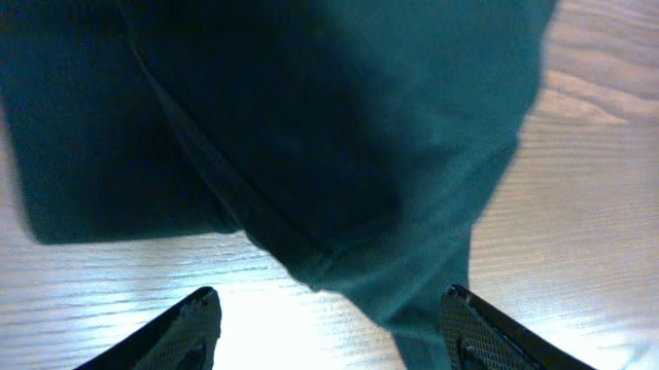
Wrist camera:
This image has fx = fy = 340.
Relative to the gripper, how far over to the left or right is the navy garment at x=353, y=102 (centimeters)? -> About 1.2 cm to the right, I think.
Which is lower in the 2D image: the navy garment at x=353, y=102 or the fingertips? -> The fingertips are lower in the 2D image.
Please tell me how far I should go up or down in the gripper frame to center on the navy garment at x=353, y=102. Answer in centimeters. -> It's 3.4 cm up.
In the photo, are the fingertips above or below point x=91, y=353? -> The fingertips appear above point x=91, y=353 in the photo.
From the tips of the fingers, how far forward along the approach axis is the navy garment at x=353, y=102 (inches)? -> 4.2 in more.
